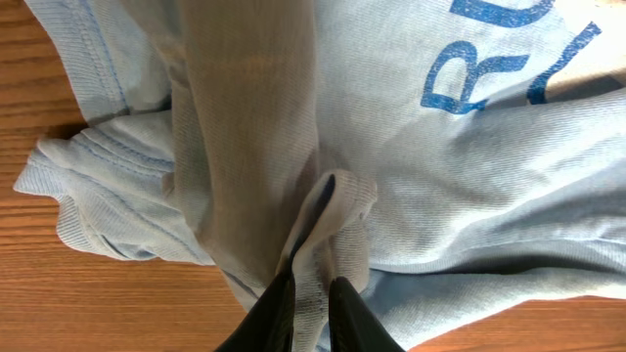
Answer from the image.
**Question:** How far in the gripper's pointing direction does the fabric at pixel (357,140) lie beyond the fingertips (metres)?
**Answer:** Roughly 0.057 m

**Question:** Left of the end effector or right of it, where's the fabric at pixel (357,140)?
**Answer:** Right

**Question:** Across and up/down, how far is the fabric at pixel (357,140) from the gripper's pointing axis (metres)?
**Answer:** Right 0.019 m, up 0.027 m

